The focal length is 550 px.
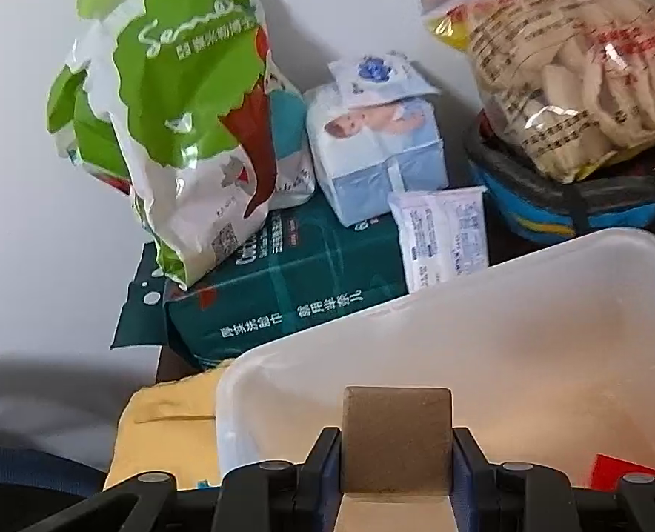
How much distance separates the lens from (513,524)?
9.3 centimetres

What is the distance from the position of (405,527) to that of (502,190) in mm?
292

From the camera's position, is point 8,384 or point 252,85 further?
point 8,384

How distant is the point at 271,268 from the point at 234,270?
0.035m

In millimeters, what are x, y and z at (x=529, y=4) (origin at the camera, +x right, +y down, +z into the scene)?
(178, -246, 444)

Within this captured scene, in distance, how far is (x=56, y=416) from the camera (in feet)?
2.628

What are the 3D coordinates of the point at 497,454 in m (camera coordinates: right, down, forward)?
(0.116, 0.130, 0.353)

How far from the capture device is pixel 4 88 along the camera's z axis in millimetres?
512

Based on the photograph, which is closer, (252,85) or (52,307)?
(252,85)

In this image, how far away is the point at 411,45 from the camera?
54.9 centimetres

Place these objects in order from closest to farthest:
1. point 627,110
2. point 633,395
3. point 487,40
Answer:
point 633,395 < point 627,110 < point 487,40

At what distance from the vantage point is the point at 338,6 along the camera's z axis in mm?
518

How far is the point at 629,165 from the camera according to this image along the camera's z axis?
443 millimetres

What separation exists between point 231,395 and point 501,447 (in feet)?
0.641

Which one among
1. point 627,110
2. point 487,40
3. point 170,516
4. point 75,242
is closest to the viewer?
point 170,516

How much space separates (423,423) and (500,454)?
0.832ft

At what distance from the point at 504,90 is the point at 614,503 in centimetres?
43.5

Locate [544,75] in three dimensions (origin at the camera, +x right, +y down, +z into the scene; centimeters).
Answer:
(18.0, -16.5, 42.5)

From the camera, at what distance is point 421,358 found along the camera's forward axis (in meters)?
0.313

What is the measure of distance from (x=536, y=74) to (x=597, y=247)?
20.5 centimetres

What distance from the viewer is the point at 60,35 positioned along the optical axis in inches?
19.40

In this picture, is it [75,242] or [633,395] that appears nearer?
[633,395]

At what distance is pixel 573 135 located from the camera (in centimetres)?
41.0
